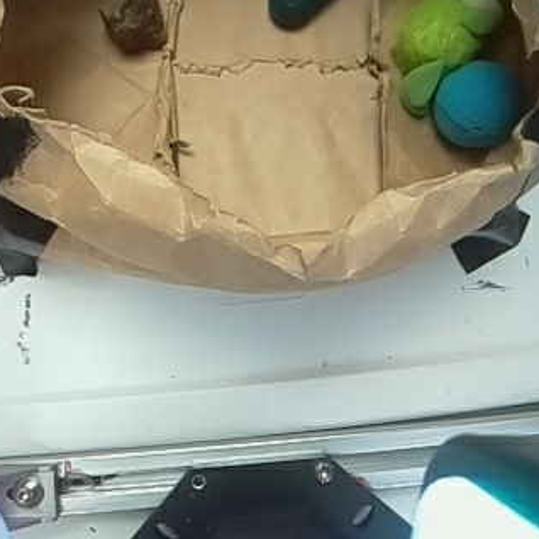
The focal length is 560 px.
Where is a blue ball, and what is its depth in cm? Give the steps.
Position in the image: (478, 100)
Opposite edges: (434, 104), (521, 104)
Size in the image = 521 - 434 = 87 px
True size ~ 3.9 cm
Distance = focal length * true size / size in the image = 560 * 3.9 / 87 = 25.1 cm
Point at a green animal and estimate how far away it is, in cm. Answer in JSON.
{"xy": [441, 36], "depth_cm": 25.5}
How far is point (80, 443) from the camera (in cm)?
27.4
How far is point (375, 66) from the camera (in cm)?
28.5
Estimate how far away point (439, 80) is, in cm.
26.5
